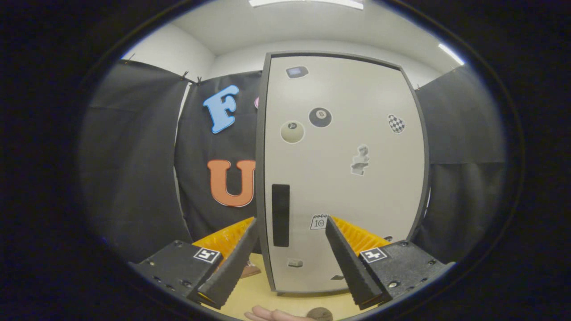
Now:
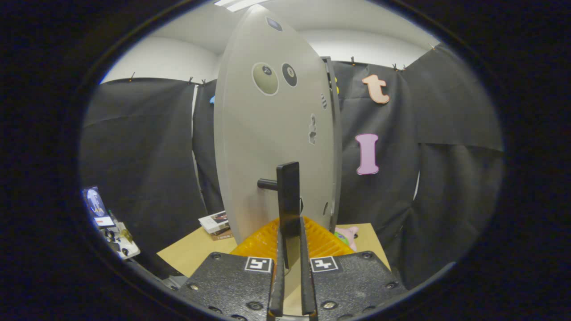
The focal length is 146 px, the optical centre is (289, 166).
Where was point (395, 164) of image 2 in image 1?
hidden
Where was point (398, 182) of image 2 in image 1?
hidden
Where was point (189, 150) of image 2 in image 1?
[170, 165]
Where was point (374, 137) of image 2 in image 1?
hidden
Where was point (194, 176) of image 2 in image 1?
[175, 195]
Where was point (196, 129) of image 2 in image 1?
[181, 139]
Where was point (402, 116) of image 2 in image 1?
hidden
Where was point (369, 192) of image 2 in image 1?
hidden
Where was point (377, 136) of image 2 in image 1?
hidden
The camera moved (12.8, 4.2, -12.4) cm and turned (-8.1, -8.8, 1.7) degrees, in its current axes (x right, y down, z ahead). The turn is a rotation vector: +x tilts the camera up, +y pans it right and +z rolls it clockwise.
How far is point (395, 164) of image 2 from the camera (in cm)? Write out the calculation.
Match in image 1: hidden, so can't triangulate
Depth ≈ 73.9 cm
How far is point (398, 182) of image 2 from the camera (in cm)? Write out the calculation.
Match in image 1: hidden, so can't triangulate
Depth ≈ 74.7 cm
